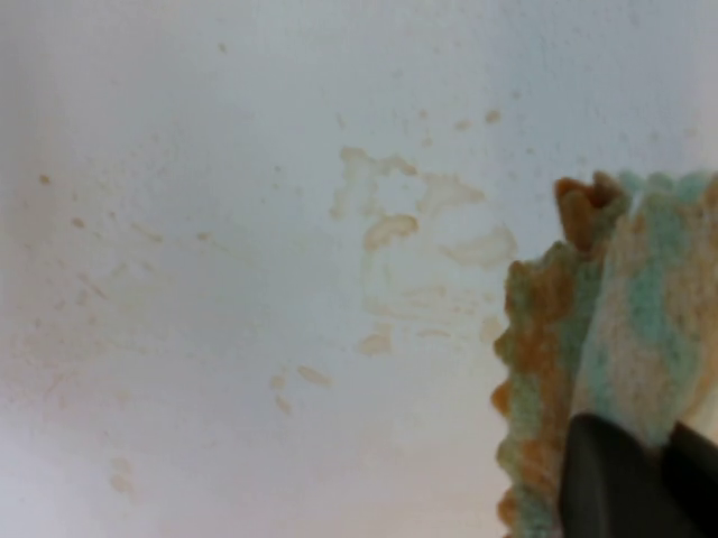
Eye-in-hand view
How far back from the lens is pixel (x=38, y=470)? Answer: 22.4 cm.
Estimate, in the real 3D scene, the distance from pixel (x=425, y=411) to pixel (x=652, y=509). Answer: 12.8 cm.
Find the distance between pixel (x=38, y=470) and pixel (x=244, y=444). Answer: 6.9 cm.
How far is pixel (x=244, y=444) from where the picture was taken? Answer: 21.6 cm.
Which is the far one, pixel (x=652, y=509) or pixel (x=411, y=421)? Answer: Pixel (x=411, y=421).
Calculate the distance from pixel (x=241, y=311) to pixel (x=292, y=213). Answer: 3.7 cm.
